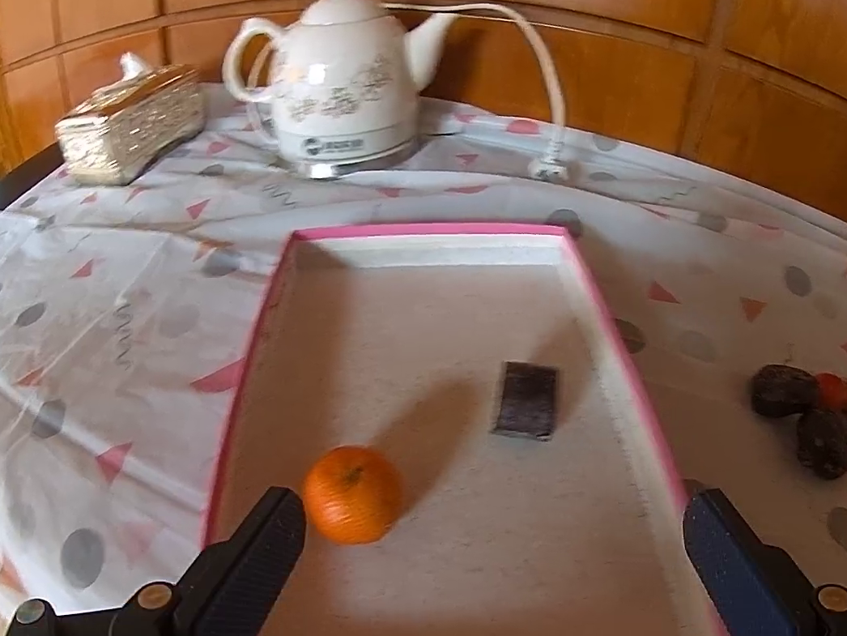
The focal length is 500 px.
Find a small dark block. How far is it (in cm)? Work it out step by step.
Location: (526, 399)
Edge pixels: (522, 437), (534, 364)
Apparent size = √((534 - 522)² + (437 - 364)²) = 74 px
Actual size ≈ 3.3 cm
Distance = focal length × actual size / apparent size = 500 × 3.3 / 74 = 22.3 cm
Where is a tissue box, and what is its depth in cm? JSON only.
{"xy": [129, 134], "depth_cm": 40.7}
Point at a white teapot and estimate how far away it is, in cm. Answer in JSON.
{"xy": [344, 90], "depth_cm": 38.1}
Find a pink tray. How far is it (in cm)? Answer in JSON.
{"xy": [639, 404], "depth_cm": 22.6}
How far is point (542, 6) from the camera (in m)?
0.43
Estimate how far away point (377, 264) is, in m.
0.33
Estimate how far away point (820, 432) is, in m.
0.23
